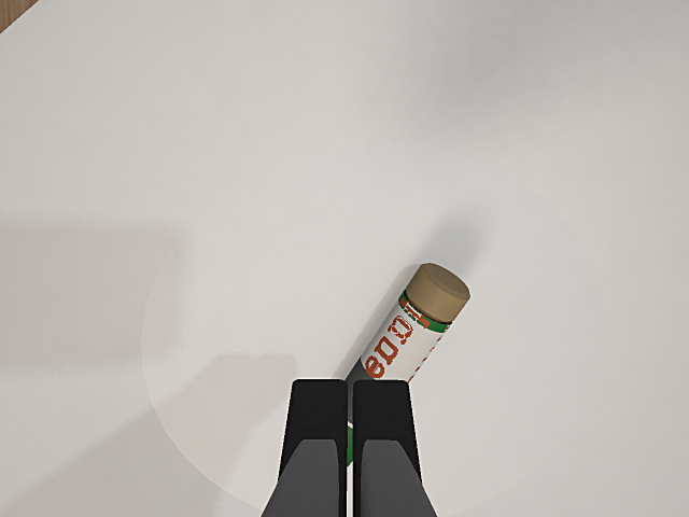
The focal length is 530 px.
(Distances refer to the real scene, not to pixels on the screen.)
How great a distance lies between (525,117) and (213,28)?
6.5 cm

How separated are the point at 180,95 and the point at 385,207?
0.051 metres

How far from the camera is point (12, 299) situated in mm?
119

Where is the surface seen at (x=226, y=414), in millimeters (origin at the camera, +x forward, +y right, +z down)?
(148, -33, 44)

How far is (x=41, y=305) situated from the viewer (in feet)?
0.402

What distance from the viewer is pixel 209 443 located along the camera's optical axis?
152mm

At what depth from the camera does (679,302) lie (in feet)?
0.427

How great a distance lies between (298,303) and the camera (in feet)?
0.438

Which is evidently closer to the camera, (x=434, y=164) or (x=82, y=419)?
(x=434, y=164)

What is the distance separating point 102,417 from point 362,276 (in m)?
0.080

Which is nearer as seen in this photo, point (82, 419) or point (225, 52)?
point (225, 52)

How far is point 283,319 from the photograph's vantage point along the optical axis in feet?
0.444

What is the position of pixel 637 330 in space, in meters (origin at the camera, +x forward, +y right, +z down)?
(0.137, 0.077, 0.019)

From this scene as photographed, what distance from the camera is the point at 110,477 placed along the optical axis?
14.8cm

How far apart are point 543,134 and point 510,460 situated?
3.91 inches

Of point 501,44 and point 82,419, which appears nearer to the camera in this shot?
point 501,44

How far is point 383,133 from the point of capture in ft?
0.378
